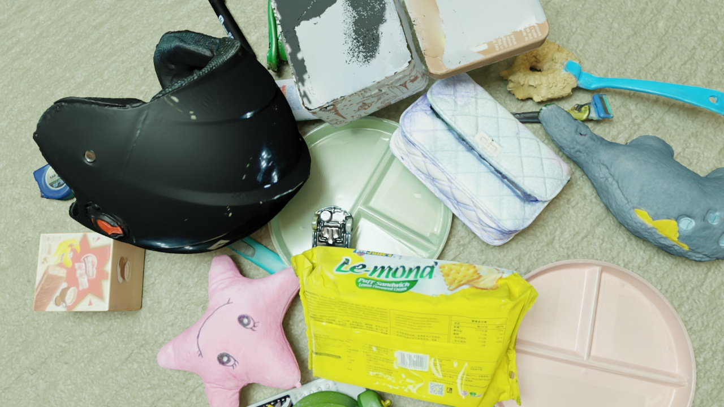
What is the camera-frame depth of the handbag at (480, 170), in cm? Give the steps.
Edges: (415, 101), (538, 215)
True size parallel to the image plane ≈ 19.5 cm
Apparent size = √((538 - 415)² + (215 - 101)²) = 168 px
Focal length ≈ 520 px
Distance = focal length × true size / apparent size = 520 × 19.5 / 168 = 60.4 cm
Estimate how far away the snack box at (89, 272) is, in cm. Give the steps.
Edges: (36, 272), (143, 271)
True size parallel to the image plane ≈ 13.2 cm
Apparent size = √((143 - 36)² + (272 - 271)²) = 107 px
Distance = focal length × true size / apparent size = 520 × 13.2 / 107 = 64.1 cm
